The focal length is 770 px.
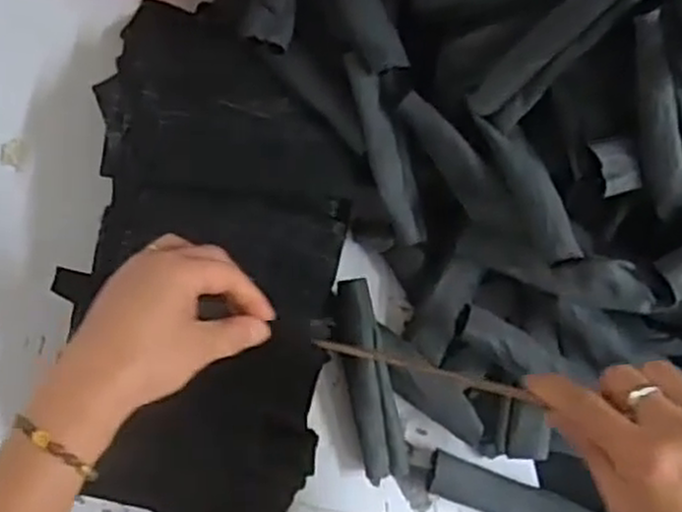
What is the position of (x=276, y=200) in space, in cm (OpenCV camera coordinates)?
(-4.8, -4.1, 56.3)

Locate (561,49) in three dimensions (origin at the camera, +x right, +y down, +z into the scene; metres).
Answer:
(0.143, -0.136, 0.528)

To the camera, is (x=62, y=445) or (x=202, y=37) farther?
(x=202, y=37)

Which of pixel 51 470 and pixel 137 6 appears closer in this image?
pixel 51 470

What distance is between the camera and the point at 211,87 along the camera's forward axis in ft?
1.929

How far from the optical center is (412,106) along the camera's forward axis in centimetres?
56.7

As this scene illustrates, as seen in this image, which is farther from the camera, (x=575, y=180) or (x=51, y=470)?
(x=575, y=180)

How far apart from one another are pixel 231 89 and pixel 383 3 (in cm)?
13.4

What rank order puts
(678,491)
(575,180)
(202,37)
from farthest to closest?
(202,37)
(575,180)
(678,491)

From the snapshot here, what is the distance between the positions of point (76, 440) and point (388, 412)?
0.291 m

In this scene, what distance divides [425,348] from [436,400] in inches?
1.64

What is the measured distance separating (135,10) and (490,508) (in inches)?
20.07

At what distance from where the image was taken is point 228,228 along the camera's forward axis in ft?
1.824

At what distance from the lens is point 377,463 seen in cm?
60.5

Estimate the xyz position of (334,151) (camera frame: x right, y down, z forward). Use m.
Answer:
(-0.006, -0.079, 0.585)

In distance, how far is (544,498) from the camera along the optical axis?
626 mm

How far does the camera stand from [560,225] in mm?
543

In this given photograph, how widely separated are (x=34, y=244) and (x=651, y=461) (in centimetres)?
46.7

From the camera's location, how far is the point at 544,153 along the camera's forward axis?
57.7 centimetres

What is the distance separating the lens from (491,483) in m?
0.620

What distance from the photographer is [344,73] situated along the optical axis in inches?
23.06

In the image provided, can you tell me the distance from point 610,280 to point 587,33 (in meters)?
0.165

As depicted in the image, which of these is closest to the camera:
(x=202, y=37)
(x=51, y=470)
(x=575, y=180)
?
(x=51, y=470)
